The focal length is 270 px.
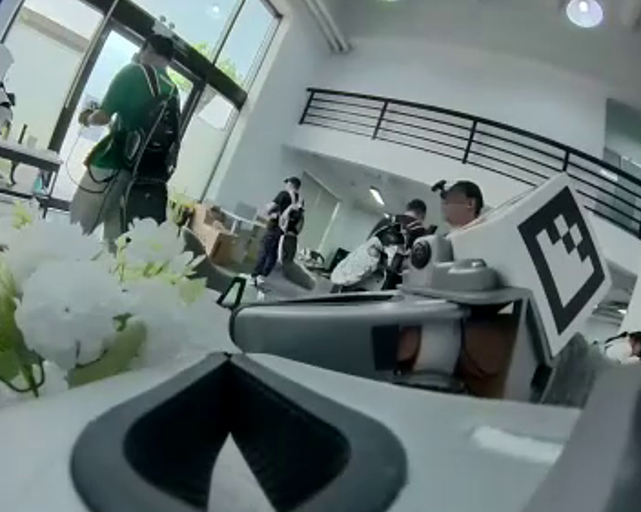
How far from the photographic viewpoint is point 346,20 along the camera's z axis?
4.813 meters

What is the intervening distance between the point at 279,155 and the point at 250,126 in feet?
3.531

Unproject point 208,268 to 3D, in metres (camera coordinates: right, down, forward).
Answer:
(-0.611, 0.083, 1.447)

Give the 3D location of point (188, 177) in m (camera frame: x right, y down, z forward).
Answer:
(-2.059, -1.250, 3.902)

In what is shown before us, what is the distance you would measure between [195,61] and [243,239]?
9.394 ft

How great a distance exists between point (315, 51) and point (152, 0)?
3.538 m

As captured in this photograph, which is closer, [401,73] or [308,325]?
[308,325]

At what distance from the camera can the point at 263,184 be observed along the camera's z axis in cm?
517.4

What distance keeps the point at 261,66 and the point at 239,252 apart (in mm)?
3313

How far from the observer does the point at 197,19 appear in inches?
108.65

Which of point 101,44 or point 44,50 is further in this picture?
point 101,44

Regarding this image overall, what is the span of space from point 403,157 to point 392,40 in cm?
238.8

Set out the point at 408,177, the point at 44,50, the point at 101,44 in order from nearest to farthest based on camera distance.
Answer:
the point at 44,50, the point at 101,44, the point at 408,177

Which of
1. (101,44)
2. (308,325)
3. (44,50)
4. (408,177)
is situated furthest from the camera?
(408,177)

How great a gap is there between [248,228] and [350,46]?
4.295m

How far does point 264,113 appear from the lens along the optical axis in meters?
4.427

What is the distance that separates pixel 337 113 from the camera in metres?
5.019

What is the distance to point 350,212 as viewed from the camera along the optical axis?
22.048ft

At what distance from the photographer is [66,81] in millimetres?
1758

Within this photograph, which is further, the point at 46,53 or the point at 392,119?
the point at 392,119

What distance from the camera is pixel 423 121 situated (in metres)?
4.383

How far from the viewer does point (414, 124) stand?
4.436 m

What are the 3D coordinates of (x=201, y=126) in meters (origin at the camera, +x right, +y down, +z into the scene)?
(-1.771, -2.035, 3.696)
